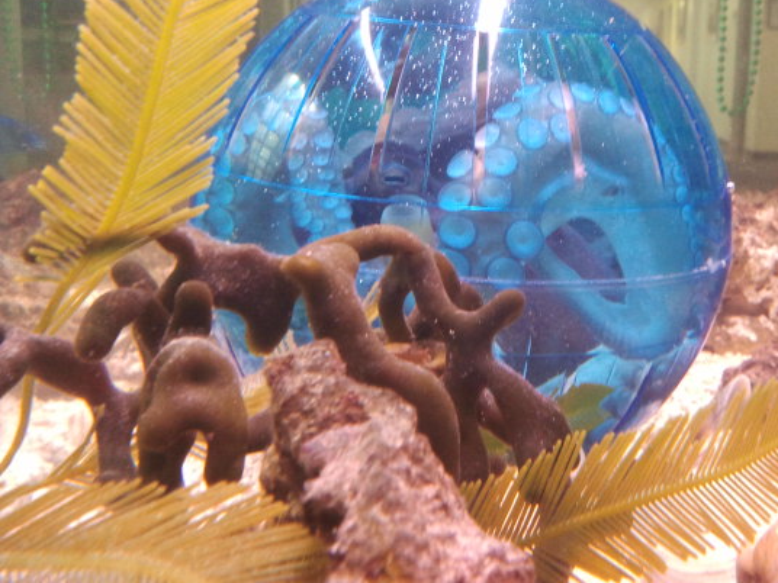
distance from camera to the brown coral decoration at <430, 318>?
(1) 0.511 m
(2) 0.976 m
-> 1
